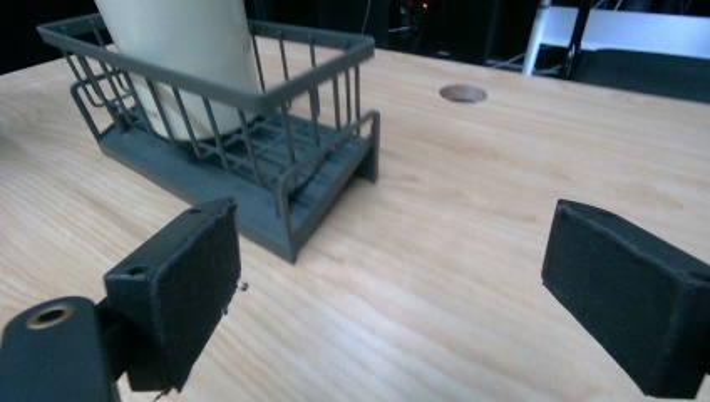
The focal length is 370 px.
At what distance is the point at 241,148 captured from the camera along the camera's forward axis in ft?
0.859

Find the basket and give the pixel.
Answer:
(252,168)

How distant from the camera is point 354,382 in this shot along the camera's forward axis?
16.1cm

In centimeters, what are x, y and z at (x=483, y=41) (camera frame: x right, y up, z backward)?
(57.6, 71.4, -162.1)

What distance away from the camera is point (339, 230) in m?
0.235

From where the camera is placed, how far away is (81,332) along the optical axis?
5.3 centimetres

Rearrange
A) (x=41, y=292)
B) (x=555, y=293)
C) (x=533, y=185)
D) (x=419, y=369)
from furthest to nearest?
(x=533, y=185), (x=41, y=292), (x=419, y=369), (x=555, y=293)

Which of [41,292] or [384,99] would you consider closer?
[41,292]

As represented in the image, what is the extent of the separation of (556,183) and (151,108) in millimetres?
293

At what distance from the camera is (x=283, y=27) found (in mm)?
243

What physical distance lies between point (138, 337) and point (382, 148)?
26.5 centimetres

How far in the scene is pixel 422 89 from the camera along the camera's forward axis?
40.3 centimetres

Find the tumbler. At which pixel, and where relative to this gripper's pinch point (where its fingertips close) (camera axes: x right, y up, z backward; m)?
(188,51), offset (-0.102, 0.091, -0.092)

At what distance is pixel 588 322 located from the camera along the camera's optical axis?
7.8cm

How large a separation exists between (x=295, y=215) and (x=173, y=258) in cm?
14.9

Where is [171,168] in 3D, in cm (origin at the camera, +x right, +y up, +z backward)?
(-13.4, 2.4, -26.6)

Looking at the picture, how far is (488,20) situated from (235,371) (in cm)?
174.8

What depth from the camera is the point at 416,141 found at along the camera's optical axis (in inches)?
12.47

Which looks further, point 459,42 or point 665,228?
point 459,42
